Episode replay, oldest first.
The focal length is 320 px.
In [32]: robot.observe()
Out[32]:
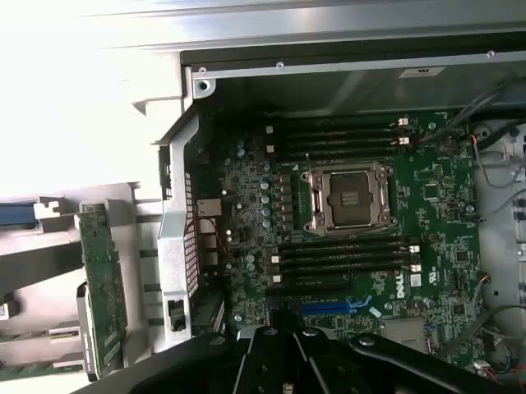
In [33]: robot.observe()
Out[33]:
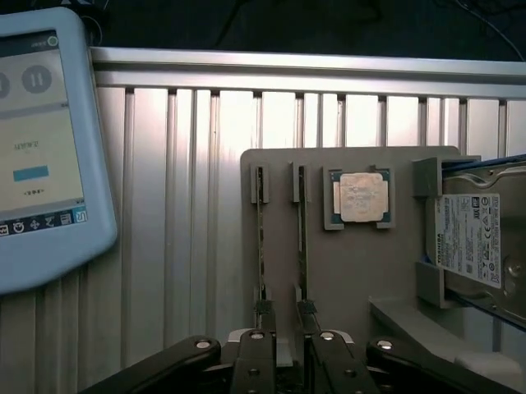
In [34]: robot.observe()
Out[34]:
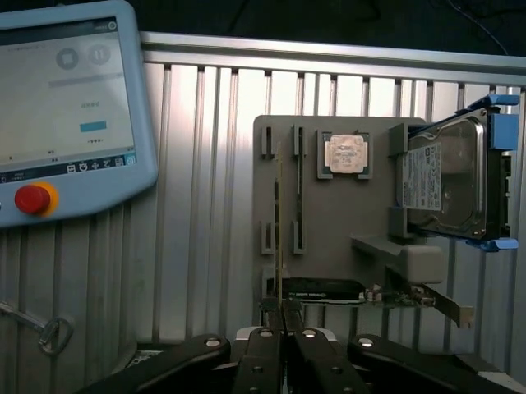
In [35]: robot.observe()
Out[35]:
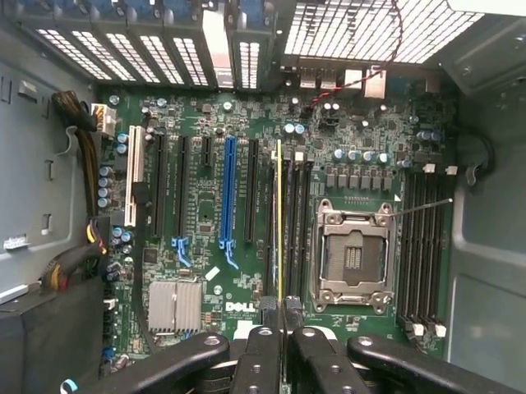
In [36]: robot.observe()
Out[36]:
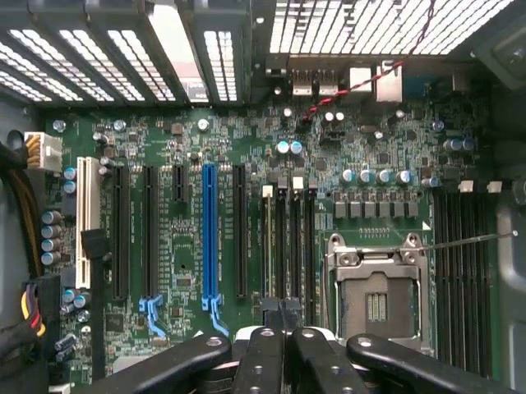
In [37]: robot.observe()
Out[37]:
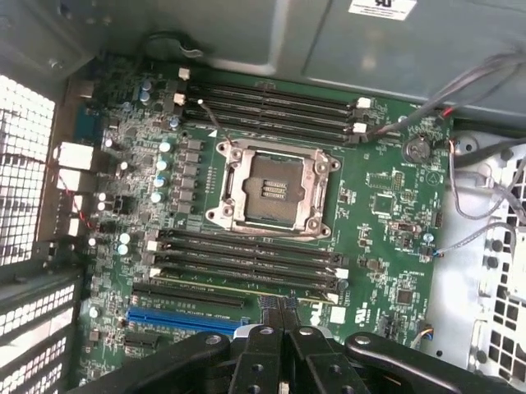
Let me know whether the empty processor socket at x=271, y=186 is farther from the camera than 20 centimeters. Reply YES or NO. YES
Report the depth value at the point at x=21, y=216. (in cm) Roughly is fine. Roughly 21 centimeters.
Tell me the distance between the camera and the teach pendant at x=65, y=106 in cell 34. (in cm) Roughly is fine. It's 35 centimeters away.
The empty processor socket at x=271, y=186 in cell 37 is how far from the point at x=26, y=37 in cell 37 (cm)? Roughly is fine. Estimated: 18 centimeters.
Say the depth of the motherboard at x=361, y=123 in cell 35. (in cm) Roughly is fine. 28 centimeters from the camera.
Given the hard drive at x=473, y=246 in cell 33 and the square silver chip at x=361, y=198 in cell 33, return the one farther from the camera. I'd go with the square silver chip.
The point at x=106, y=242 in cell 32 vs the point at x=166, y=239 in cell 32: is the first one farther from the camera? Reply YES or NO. YES
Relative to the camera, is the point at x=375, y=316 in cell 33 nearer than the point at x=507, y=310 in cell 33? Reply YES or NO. NO
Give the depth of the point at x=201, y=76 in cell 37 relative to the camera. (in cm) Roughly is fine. Somewhere near 27 centimeters.
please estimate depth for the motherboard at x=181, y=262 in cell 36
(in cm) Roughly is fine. The camera is 22 centimeters from the motherboard at x=181, y=262 in cell 36.
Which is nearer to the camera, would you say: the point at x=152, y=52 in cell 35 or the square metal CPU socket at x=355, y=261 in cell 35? It's the point at x=152, y=52 in cell 35.
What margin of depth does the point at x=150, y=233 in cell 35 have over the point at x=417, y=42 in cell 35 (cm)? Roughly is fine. Something like 6 centimeters.
